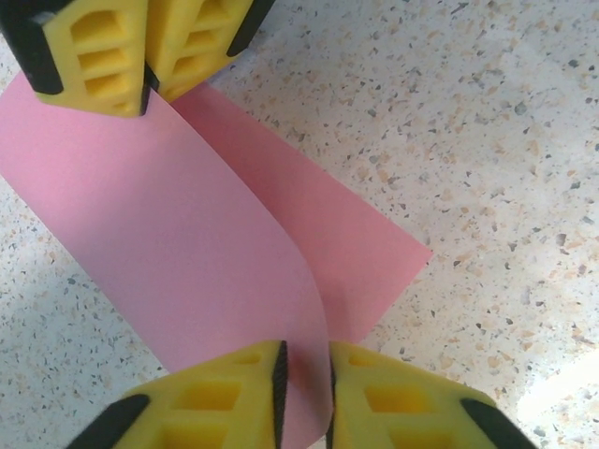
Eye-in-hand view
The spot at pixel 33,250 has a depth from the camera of 7.1 inches.
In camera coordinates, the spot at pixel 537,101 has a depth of 4.2 inches.
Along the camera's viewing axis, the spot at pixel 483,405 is 2.4 inches out.
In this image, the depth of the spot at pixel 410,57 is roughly 4.7 inches.
